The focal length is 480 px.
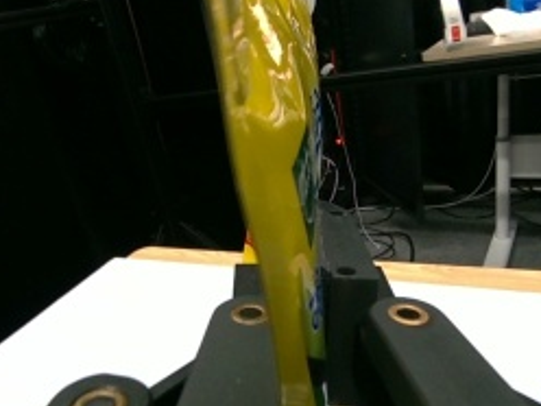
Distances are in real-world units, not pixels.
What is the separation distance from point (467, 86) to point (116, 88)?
1.306 m

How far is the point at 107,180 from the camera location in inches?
56.72

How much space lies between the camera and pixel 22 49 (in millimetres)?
1184

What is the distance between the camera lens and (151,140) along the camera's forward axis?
1.538 meters

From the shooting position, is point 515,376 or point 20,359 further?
point 20,359

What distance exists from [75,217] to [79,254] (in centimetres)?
10.8

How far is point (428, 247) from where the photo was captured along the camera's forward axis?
1.782 m

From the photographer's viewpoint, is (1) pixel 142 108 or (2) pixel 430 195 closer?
(1) pixel 142 108

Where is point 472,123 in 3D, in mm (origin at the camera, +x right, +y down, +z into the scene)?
(803, -315, 1911)

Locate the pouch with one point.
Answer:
[269,145]

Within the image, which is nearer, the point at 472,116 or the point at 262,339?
the point at 262,339

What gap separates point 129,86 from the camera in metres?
1.442

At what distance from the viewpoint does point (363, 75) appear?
1143 millimetres

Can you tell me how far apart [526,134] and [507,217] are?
0.931 feet

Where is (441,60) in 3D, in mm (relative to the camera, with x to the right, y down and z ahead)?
(384, -320, 1080)

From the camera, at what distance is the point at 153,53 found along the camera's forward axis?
1493 mm

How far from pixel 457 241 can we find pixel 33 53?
1.520 meters

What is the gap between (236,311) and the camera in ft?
0.250
